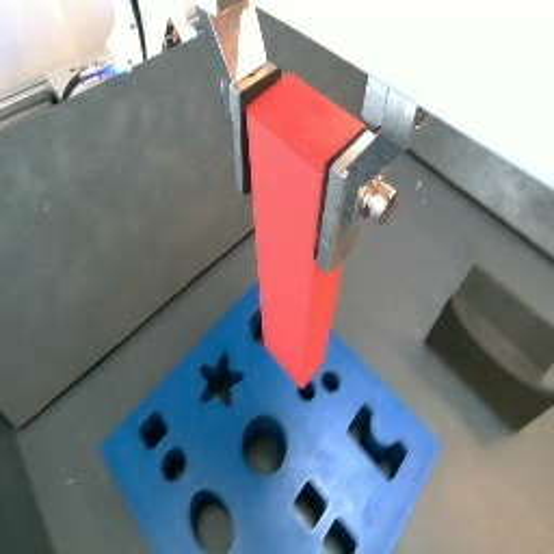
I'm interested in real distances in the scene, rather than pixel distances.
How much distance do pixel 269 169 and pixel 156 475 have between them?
0.825 feet

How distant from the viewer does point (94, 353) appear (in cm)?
39.3

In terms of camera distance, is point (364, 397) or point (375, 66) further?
point (364, 397)

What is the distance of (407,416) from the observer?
0.329 metres

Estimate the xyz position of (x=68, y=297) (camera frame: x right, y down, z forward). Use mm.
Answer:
(-226, 15, 376)

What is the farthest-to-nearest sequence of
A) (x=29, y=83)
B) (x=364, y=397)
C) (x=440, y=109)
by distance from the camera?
(x=29, y=83) → (x=364, y=397) → (x=440, y=109)

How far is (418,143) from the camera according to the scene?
60.9cm

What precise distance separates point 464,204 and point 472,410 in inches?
10.71

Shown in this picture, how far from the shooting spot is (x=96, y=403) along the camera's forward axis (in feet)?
1.240

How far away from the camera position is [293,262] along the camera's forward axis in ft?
0.511

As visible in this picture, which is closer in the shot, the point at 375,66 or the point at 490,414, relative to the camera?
the point at 375,66

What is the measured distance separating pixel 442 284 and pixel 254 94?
0.421 m

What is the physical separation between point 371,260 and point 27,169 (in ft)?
1.397

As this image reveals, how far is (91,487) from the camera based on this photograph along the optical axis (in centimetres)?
33.8

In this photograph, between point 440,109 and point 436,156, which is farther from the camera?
point 436,156

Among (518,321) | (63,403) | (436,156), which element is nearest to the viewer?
(63,403)

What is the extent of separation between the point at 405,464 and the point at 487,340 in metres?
0.198

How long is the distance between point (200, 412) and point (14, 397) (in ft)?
0.671

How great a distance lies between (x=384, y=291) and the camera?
46.1cm

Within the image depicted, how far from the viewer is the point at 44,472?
0.343m

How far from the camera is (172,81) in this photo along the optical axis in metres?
0.421

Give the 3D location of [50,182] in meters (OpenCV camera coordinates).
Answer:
(-0.237, -0.078, 0.363)

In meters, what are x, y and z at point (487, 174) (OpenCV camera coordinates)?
(0.369, -0.134, 0.569)
